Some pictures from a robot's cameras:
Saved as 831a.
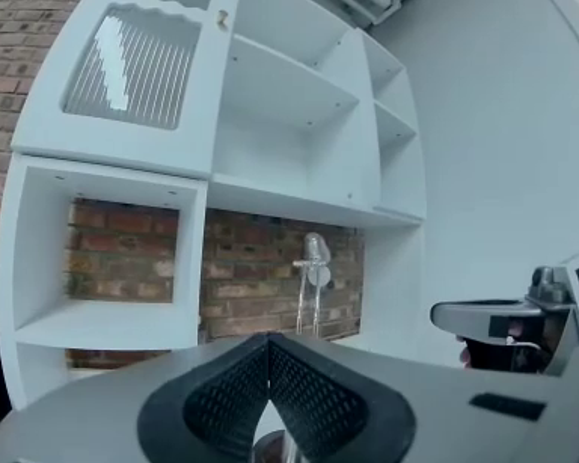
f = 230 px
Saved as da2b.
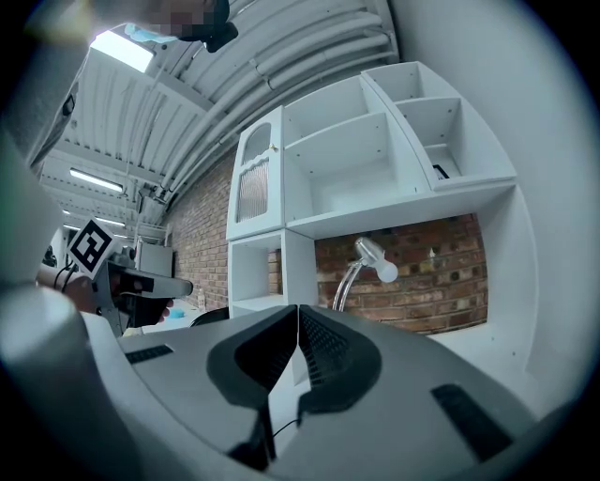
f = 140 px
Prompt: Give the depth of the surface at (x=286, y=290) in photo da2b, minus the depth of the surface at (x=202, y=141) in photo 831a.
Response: 0.077 m

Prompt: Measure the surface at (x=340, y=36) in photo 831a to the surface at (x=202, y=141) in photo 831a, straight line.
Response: 0.698 m

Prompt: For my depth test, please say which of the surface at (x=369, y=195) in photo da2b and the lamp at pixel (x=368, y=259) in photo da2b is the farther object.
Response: the surface at (x=369, y=195) in photo da2b

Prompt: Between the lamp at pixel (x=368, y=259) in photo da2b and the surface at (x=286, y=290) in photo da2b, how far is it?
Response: 0.235 m

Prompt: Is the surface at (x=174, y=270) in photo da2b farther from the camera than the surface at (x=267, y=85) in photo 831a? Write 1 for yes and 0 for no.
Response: 1

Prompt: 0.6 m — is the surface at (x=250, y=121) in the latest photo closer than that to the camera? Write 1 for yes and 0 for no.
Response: 0

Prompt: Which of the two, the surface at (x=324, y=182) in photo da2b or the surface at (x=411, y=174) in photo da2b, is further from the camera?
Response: the surface at (x=324, y=182) in photo da2b

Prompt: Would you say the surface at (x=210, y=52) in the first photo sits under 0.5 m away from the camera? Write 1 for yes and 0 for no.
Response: 1

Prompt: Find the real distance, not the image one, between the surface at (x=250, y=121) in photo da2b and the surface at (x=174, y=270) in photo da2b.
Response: 2.332 m

